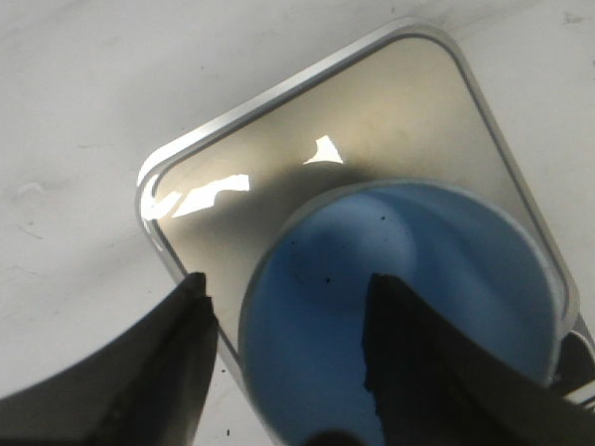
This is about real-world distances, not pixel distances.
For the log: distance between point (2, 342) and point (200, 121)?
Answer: 13.6 cm.
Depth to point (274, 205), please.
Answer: 19.0 cm.
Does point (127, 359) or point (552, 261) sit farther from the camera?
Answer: Point (552, 261).
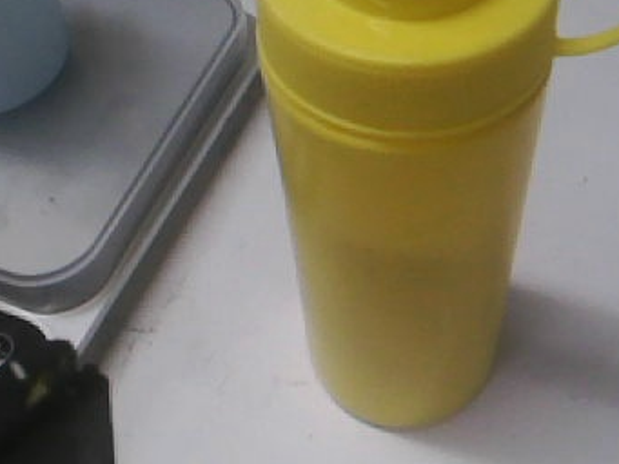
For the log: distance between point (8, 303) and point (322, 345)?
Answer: 10.8 cm.
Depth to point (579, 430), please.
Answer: 28.4 cm.
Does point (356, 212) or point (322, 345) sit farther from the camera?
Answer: Point (322, 345).
